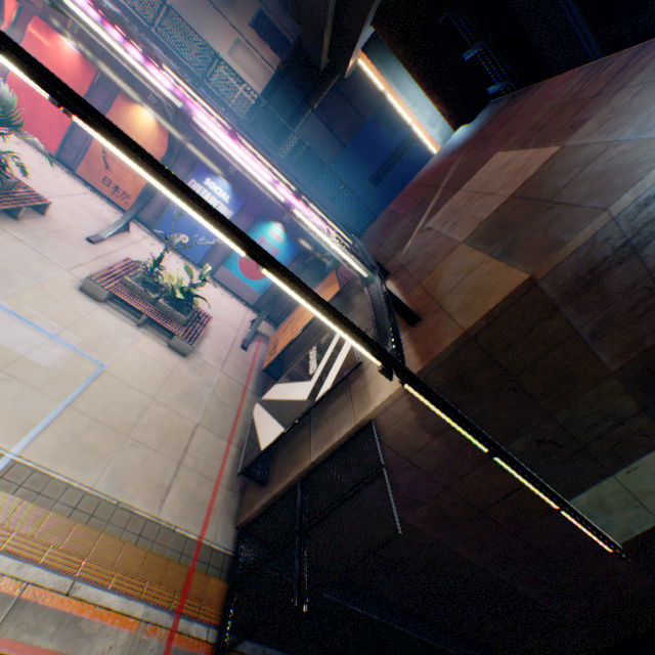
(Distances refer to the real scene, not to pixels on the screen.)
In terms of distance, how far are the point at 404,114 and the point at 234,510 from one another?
22107 mm

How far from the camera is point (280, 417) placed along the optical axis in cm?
840

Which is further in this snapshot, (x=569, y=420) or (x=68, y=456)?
(x=569, y=420)

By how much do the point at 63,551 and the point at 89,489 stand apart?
1176mm

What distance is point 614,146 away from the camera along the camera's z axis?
20.7ft

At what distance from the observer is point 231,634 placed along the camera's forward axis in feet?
22.4

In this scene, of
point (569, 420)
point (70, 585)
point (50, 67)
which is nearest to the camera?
point (70, 585)

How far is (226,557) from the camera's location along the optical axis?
25.8 ft

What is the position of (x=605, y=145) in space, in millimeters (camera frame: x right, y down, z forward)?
(5535, -3618, 6523)

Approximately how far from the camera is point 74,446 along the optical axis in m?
7.22

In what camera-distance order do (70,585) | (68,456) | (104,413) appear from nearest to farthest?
1. (70,585)
2. (68,456)
3. (104,413)

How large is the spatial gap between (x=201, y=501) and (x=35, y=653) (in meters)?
3.68

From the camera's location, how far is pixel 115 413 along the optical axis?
843 centimetres

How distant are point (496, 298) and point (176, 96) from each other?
6842mm

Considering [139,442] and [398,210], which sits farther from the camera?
[398,210]

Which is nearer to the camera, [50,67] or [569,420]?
[569,420]

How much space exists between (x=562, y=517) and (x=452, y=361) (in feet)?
21.1

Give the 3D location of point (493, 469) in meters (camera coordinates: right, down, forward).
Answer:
(4.09, 3.49, 8.05)

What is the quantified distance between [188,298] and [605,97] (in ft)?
42.7

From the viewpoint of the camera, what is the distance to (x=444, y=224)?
10.1 metres

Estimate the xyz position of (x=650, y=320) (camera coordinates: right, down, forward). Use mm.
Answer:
(6366, -131, 6457)

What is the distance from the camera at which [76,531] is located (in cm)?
622

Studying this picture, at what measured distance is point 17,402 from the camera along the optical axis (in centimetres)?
706
